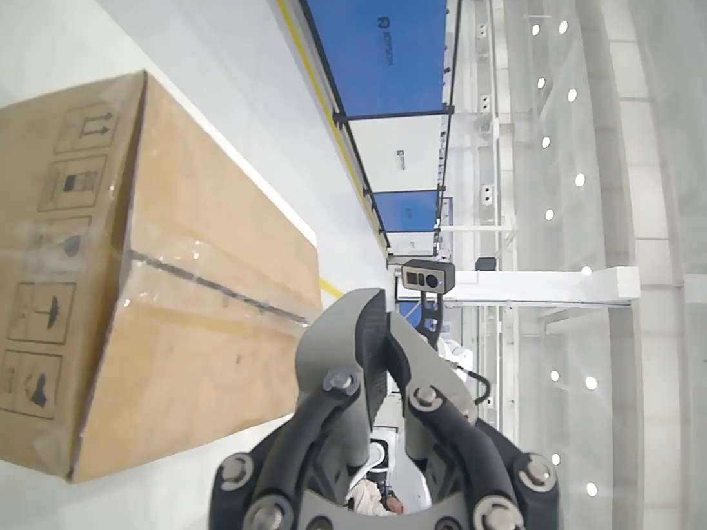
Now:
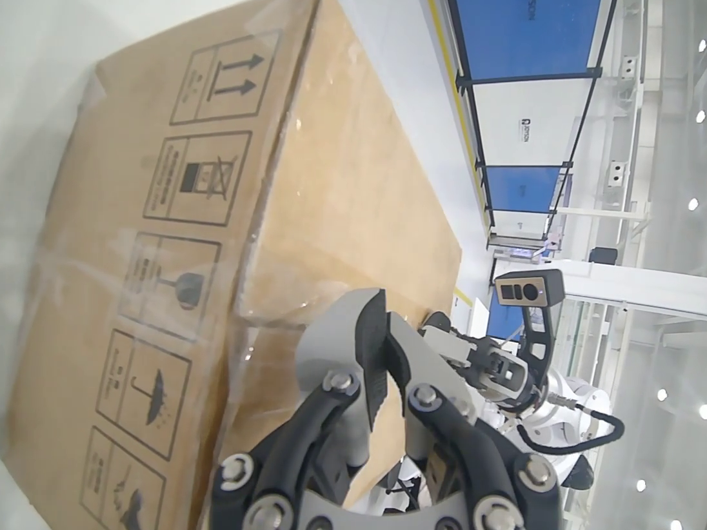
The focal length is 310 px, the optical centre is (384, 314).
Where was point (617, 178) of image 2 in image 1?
[487, 198]
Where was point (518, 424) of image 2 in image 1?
hidden
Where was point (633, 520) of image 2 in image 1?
hidden
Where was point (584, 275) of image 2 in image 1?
[473, 282]
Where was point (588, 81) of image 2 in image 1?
[445, 117]
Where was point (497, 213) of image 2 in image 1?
[390, 234]
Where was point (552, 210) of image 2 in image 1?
[437, 228]
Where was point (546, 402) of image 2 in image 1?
hidden
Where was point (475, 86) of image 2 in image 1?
[350, 122]
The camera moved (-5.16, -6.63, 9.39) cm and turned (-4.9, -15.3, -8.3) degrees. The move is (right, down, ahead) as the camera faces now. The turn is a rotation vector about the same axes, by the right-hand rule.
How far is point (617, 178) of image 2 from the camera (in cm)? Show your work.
Same point in image 1: (487, 198)
Lens distortion: too large to triangulate
Depth ≈ 512.5 cm
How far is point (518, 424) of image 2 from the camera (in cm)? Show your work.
Same point in image 1: hidden, so can't triangulate
Depth ≈ 33.4 cm
